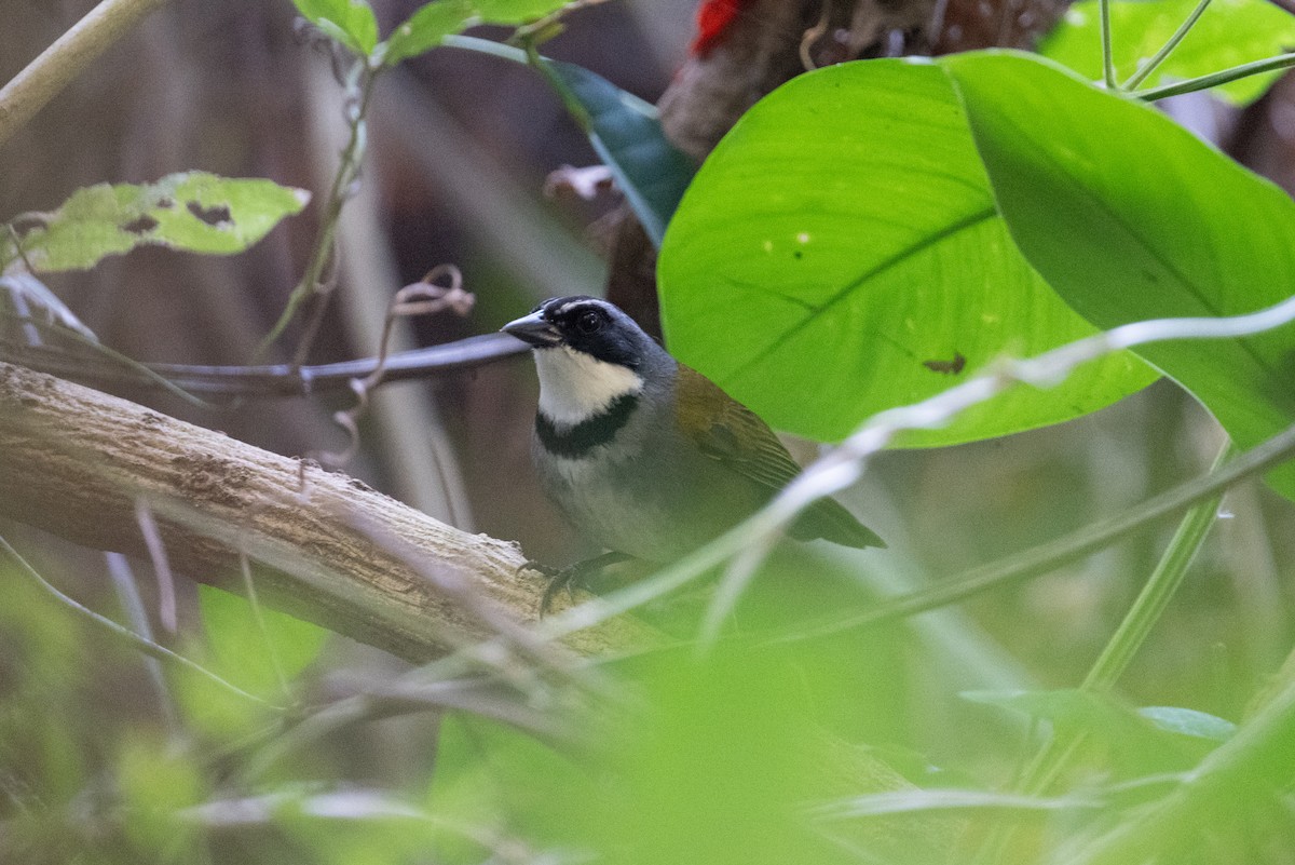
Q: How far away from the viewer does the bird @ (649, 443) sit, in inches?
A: 19 in
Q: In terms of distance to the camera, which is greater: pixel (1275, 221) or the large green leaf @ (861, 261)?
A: The large green leaf @ (861, 261)
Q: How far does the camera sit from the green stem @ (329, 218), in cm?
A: 44 cm
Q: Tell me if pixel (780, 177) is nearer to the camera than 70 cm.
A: Yes
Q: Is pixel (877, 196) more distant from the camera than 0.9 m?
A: No
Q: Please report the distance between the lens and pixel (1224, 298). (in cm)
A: 34 cm
